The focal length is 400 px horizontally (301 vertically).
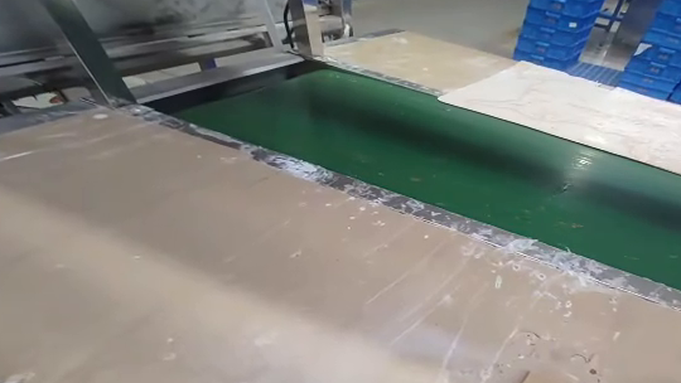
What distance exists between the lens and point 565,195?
1.824 ft

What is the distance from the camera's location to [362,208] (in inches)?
21.10

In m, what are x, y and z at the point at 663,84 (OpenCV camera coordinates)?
(2.096, -0.971, 2.536)

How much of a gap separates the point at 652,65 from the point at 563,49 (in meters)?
0.593

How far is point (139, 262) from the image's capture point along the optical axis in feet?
1.520

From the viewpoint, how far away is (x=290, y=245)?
0.477 metres

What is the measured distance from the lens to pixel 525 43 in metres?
2.831

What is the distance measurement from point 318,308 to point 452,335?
0.445 ft

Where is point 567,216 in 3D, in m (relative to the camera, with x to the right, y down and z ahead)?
(0.306, 0.033, 0.509)

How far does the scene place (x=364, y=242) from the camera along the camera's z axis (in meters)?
0.475

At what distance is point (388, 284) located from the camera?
16.09 inches

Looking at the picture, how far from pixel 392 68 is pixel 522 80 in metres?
0.296

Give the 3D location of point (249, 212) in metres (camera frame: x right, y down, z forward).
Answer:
(-0.102, 0.038, 0.535)

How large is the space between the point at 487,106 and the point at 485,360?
0.684 m

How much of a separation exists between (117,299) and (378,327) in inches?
9.46

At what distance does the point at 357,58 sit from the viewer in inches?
41.06

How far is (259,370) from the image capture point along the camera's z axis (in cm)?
33.6
